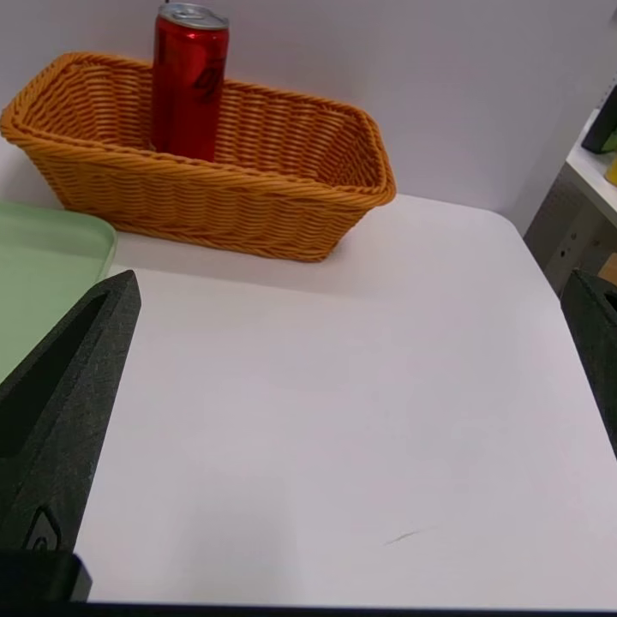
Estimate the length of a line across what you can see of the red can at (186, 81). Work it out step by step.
Actual size ≈ 5.5 cm
Opposite edges: (151, 77), (222, 85)
Size in pixels = √((222 - 151)² + (85 - 77)²) = 71 px
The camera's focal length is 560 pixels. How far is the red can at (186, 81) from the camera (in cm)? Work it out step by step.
Distance = focal length × actual size / size in pixels = 560 × 5.5 / 71 = 43.4 cm
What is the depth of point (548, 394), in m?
0.412
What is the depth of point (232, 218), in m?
0.435
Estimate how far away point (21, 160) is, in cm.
50.8
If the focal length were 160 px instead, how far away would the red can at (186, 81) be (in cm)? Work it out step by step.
Distance = focal length × actual size / size in pixels = 160 × 5.5 / 71 = 12.4 cm
